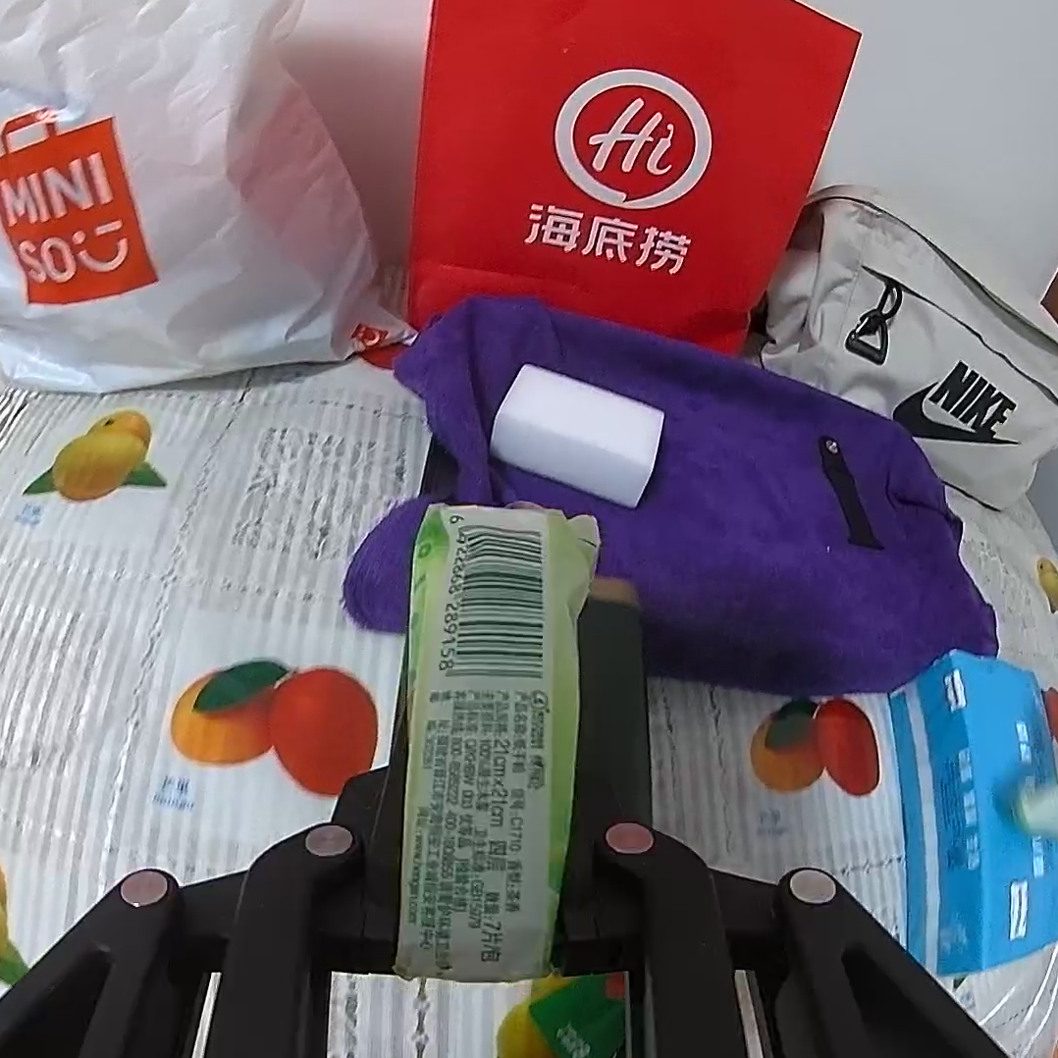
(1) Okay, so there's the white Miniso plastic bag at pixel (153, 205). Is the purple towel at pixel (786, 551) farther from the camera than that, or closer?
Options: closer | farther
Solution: farther
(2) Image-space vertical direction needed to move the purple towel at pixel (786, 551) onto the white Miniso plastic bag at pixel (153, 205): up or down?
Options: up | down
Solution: up
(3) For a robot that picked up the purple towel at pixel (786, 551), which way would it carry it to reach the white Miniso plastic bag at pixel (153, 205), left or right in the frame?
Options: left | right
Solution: left
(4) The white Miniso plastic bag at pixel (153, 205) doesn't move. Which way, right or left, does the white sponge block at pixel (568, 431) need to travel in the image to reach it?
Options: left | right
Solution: left
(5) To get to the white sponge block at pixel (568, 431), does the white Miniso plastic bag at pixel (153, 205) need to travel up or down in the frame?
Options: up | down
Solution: down
